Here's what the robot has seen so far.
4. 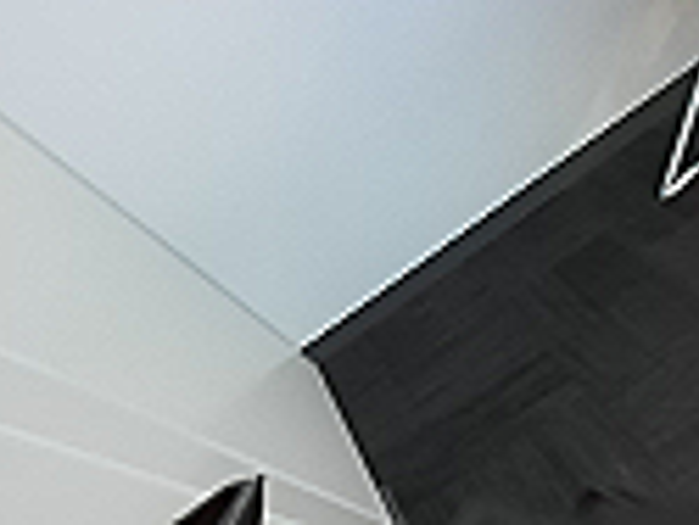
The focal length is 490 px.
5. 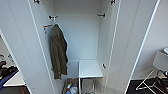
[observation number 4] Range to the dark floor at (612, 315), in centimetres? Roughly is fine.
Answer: 112
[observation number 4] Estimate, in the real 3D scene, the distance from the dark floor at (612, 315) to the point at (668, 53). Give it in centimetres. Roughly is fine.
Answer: 72
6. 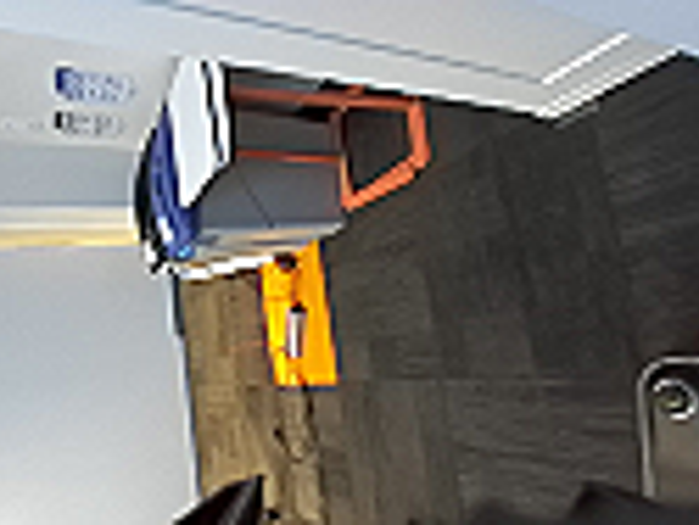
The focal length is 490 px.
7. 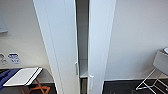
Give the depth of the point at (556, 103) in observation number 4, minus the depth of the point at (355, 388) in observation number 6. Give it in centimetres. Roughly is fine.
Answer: -78
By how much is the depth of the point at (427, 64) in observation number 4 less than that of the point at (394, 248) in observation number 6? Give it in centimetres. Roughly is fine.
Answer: 76
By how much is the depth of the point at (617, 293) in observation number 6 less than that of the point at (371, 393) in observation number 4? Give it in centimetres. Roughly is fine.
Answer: 21
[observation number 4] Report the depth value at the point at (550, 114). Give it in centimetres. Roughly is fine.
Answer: 124
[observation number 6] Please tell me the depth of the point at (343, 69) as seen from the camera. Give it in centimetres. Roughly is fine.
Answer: 83
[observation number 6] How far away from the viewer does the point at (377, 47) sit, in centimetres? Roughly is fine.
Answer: 78
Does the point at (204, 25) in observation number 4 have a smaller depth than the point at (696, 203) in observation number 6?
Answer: Yes.
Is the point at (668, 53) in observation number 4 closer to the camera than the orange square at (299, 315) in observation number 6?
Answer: Yes.
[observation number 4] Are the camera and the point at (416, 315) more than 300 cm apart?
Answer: No.
